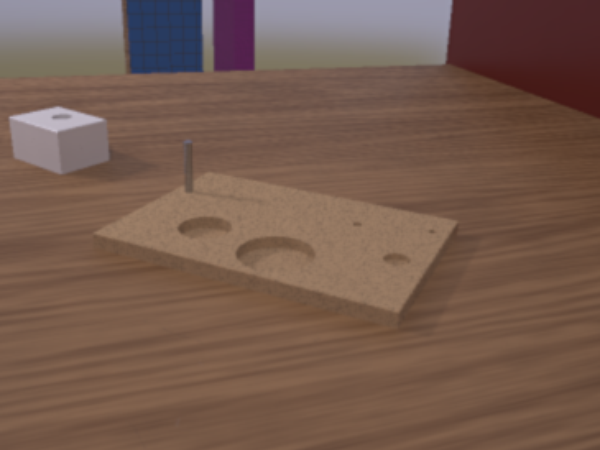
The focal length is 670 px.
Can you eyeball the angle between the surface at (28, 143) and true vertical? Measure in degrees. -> 0°
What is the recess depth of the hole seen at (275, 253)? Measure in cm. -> 0.7 centimetres
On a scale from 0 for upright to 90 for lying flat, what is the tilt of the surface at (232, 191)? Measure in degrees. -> 90°
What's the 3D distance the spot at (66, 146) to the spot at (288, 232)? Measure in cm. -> 20.9 centimetres
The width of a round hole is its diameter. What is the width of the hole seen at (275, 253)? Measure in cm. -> 4.5 centimetres
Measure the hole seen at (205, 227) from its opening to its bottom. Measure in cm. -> 0.8 centimetres
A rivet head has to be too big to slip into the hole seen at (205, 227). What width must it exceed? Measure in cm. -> 3.2 centimetres
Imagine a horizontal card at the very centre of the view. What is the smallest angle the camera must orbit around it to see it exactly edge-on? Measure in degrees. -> 24°
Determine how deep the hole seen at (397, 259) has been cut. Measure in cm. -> 0.4 centimetres
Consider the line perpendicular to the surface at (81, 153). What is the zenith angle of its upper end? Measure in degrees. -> 90°
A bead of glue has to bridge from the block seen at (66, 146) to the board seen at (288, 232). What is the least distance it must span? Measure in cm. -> 9.9 centimetres
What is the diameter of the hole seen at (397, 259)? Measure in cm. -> 1.5 centimetres
